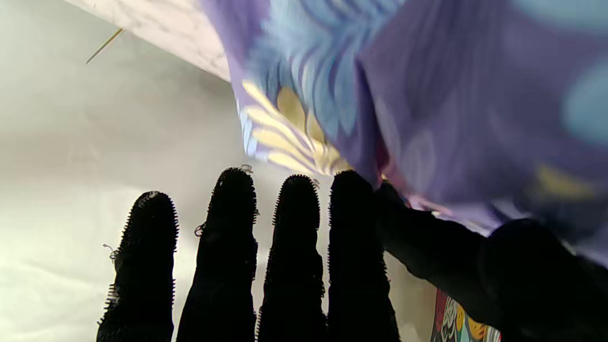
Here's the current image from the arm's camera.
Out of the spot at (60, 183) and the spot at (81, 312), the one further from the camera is the spot at (81, 312).
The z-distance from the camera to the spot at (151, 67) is 53.7cm.
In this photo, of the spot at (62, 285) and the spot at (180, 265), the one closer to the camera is the spot at (62, 285).
